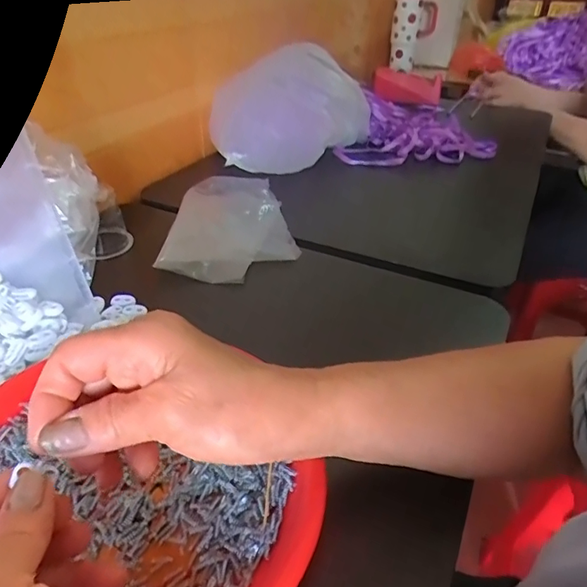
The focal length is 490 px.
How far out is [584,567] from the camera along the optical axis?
0.752ft

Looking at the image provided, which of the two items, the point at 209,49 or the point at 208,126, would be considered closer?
the point at 209,49

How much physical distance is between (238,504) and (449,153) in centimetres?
68.7

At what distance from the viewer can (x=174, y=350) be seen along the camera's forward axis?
212 mm

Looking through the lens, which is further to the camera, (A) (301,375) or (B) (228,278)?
(B) (228,278)

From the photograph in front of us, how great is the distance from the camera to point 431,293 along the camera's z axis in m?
0.520

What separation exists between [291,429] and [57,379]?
0.109 m

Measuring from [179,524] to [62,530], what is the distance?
0.075 meters

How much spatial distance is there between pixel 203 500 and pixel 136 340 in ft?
0.433

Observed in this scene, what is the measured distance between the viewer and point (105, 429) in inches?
8.55

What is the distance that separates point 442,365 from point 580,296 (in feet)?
3.534

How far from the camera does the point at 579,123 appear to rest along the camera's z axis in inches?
41.36

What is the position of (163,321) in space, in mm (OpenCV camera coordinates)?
(-58, 12, 218)

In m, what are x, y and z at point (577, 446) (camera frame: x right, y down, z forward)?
(0.171, 0.092, 0.295)

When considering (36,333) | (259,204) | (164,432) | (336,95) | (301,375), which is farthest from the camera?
(336,95)

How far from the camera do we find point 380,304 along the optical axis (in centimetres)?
55.8

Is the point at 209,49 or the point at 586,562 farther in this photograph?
the point at 209,49

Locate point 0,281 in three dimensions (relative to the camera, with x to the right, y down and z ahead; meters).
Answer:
(-0.255, -0.010, 0.425)

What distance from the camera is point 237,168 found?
2.216ft

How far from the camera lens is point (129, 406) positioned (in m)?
0.213

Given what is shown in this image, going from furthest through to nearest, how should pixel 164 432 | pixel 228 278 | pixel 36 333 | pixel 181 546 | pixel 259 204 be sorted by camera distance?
pixel 259 204
pixel 228 278
pixel 36 333
pixel 181 546
pixel 164 432

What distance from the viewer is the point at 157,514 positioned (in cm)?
28.6

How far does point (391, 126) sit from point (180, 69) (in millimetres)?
390
